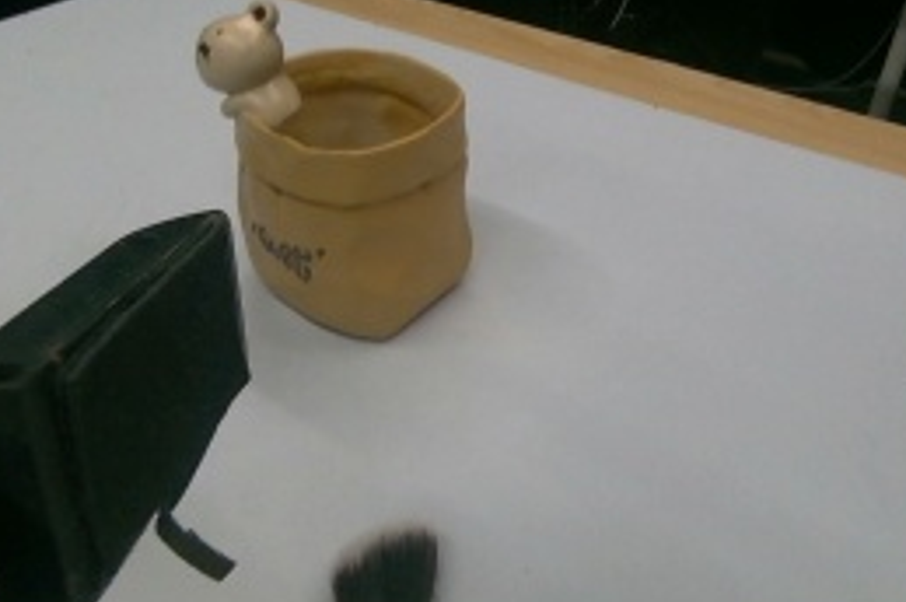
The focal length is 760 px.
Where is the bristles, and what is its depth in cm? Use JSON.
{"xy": [390, 589], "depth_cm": 18.0}
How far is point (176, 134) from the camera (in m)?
0.38
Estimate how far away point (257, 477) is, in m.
0.22
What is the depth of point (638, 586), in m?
0.20
